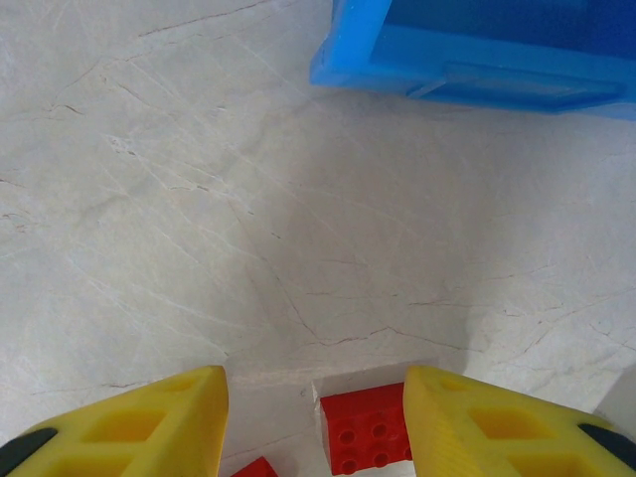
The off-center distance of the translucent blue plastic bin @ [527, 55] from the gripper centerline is 2.9 in right.
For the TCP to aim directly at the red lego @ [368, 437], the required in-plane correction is 1.0 in right and 3.8 in down.
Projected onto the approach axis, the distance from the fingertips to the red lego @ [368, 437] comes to 2.3 in.
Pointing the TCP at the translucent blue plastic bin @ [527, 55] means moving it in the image up.
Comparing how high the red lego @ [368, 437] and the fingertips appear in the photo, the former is lower.
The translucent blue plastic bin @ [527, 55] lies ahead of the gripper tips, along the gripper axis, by 3.1 in.
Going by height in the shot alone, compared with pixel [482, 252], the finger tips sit lower.
